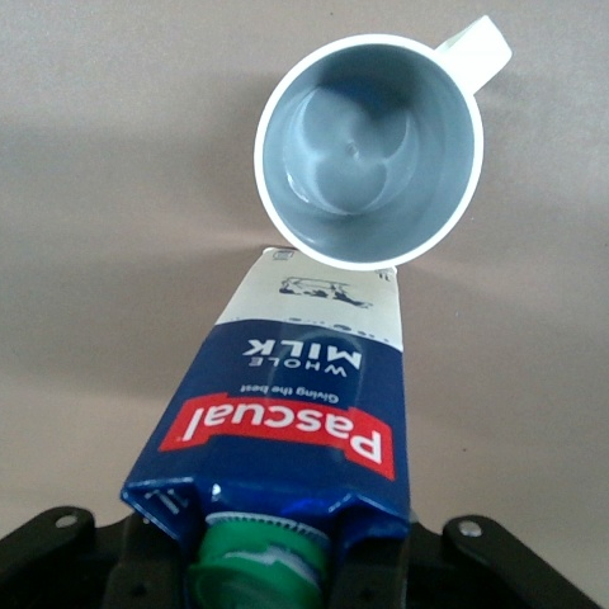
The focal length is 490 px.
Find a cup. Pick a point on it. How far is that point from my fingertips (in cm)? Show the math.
Where the fingertips would meet: pixel (286, 495), depth: about 16.4 cm
Cup: pixel (368, 146), depth: about 25.7 cm
Forward = object depth - fingertip depth = 25.7 - 16.4 = 9.3 cm
Right of the fingertips: about 3.7 cm
Down from the fingertips: about -14.8 cm
Total distance = sqrt(forward^2 + right^2 + down^2) = sqrt(9.3^2 + 3.7^2 + (-14.8)^2) = 17.9 cm
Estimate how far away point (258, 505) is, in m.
0.102
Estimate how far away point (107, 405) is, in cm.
31.9
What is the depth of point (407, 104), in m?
0.240
